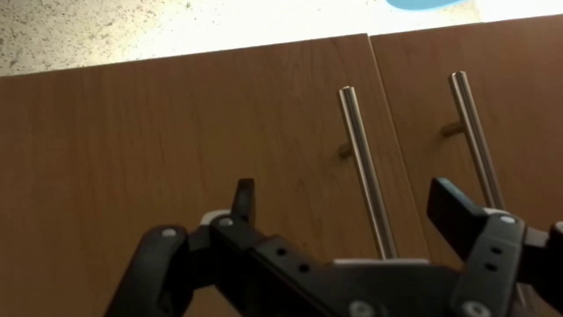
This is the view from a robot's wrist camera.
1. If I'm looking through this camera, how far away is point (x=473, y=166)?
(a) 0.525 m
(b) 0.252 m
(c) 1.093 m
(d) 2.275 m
b
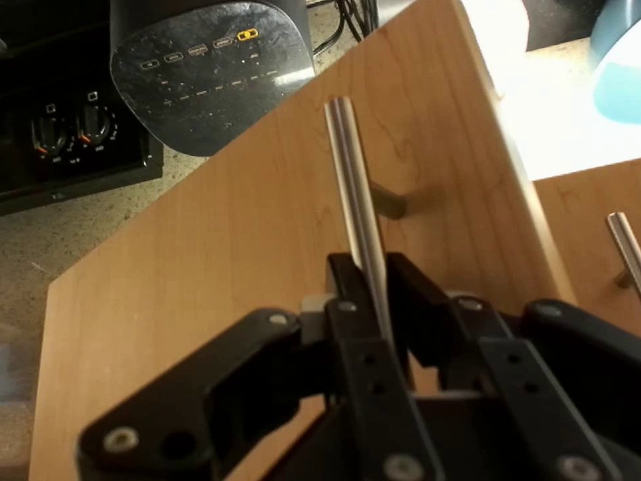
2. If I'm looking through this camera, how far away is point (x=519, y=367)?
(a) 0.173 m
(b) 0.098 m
b
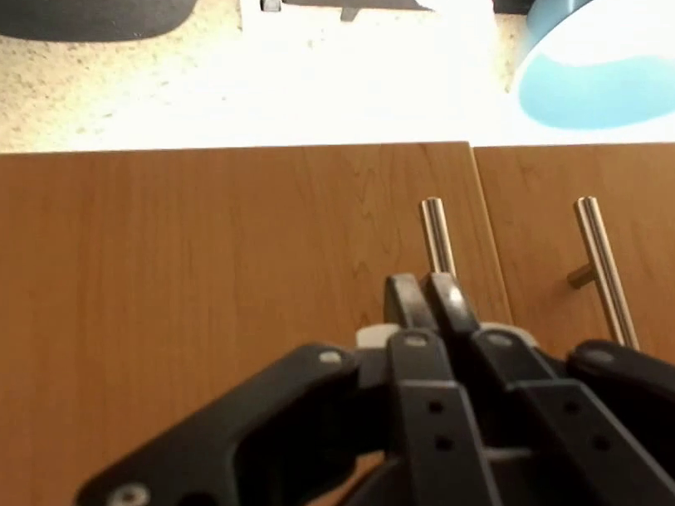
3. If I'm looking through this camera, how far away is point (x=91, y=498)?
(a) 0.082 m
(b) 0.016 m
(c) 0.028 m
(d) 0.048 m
a
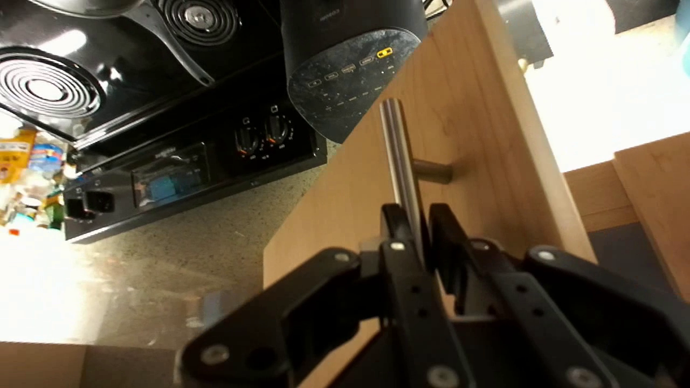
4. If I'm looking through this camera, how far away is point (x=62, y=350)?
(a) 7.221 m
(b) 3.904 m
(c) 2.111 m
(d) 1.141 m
d
